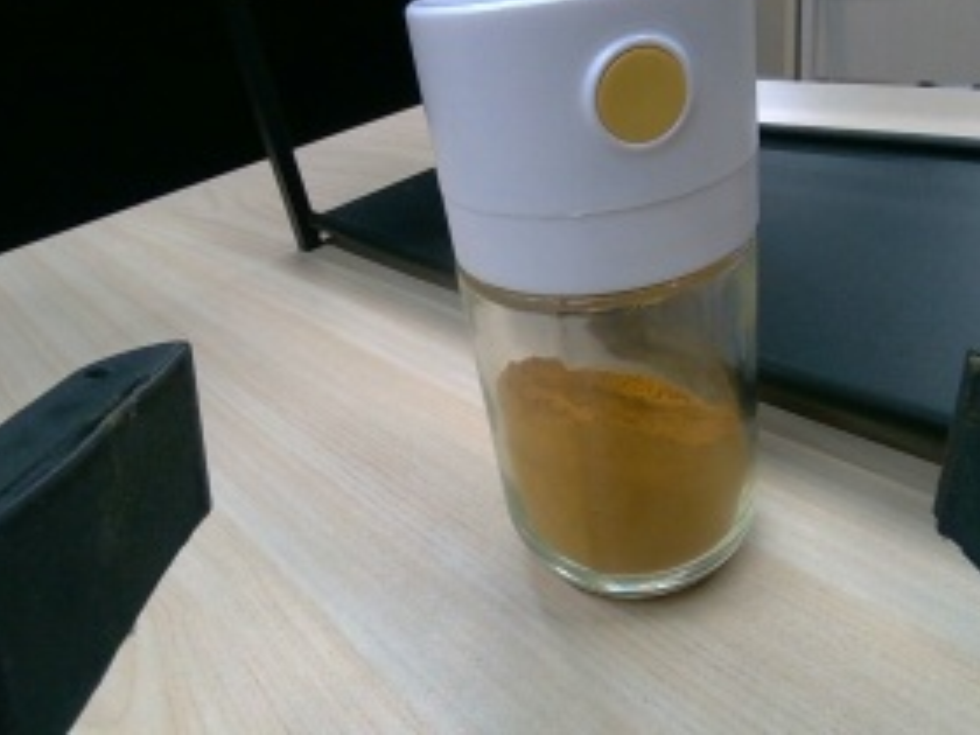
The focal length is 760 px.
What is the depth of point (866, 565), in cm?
17.0
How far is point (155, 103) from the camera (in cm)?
123.2
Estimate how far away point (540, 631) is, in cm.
16.8
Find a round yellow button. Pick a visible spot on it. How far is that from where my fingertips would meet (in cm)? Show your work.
Where the fingertips would meet: pixel (555, 359), depth ~ 11.2 cm
Round yellow button: pixel (642, 92), depth ~ 11.3 cm
Ahead = object depth - fingertip depth = 11.3 - 11.2 = 0.1 cm
Right of the fingertips ~ 1.3 cm
Down from the fingertips ~ -4.0 cm
Total distance = sqrt(ahead**2 + right**2 + down**2) = sqrt(0.1**2 + 1.3**2 + (-4.0)**2) = 4.2 cm
